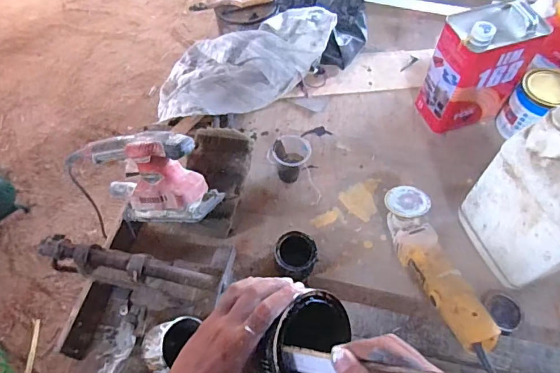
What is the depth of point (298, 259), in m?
0.731
